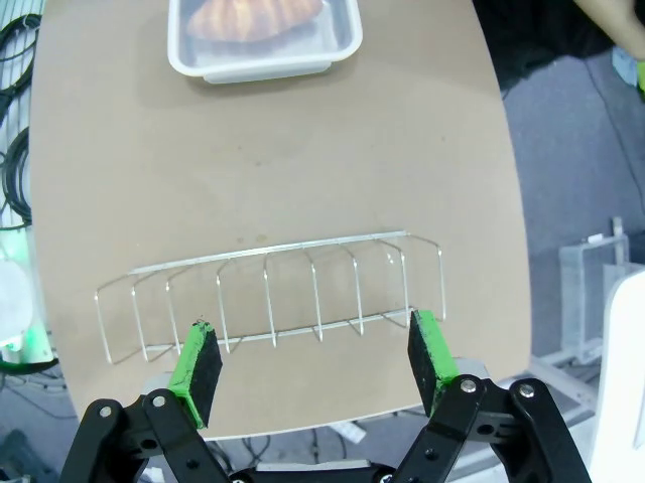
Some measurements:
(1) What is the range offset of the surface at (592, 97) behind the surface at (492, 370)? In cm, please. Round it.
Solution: 105 centimetres
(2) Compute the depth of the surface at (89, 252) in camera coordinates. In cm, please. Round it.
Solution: 37 centimetres
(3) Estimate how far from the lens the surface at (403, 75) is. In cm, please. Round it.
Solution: 40 centimetres
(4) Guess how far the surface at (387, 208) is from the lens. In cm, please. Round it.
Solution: 39 centimetres
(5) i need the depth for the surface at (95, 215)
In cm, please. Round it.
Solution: 37 centimetres
